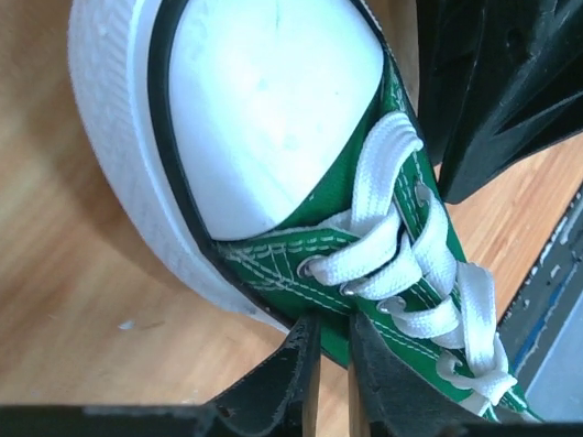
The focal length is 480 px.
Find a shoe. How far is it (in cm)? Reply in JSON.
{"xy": [250, 123], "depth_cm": 10.2}
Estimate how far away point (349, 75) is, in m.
0.114
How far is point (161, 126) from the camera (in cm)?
9.7
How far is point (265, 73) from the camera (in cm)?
10.1
